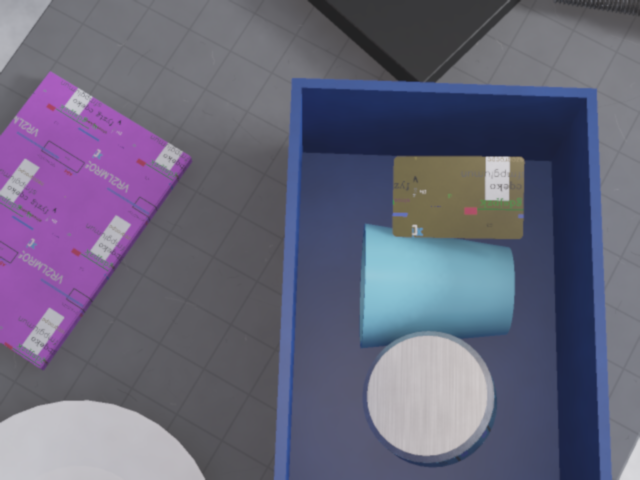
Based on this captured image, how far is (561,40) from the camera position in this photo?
915 millimetres

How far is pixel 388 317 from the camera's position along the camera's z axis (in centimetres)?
77.2

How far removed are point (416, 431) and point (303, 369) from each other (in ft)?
0.384

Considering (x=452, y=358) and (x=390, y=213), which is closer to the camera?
(x=452, y=358)

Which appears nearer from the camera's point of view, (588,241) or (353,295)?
(588,241)

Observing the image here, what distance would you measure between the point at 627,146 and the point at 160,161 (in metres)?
0.351

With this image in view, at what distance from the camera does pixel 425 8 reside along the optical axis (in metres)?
0.892

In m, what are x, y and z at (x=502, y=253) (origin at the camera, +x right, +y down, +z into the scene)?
(0.123, 0.009, 0.791)

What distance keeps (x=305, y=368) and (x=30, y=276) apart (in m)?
0.208

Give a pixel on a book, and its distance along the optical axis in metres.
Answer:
(71, 209), 0.859 metres

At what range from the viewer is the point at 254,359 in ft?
2.752

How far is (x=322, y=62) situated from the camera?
2.976 ft

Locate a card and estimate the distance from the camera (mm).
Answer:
(458, 197), 780 mm

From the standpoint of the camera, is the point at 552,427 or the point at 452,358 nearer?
the point at 452,358

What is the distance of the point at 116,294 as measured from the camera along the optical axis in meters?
0.852

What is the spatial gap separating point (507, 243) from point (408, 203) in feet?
0.372

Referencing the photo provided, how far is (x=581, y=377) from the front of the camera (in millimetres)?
757

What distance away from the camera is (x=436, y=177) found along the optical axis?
2.568ft

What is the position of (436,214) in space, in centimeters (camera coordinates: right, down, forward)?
(7.7, -1.7, 78.2)
